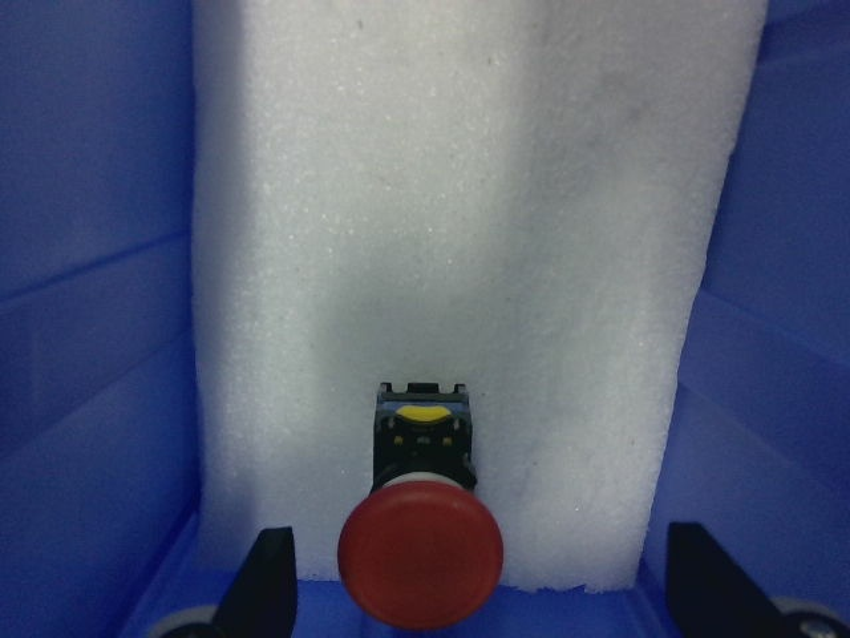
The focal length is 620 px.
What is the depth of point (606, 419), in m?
0.215
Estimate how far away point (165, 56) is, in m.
0.169
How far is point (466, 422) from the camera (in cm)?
17.2
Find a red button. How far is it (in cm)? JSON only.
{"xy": [420, 544], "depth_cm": 13.8}
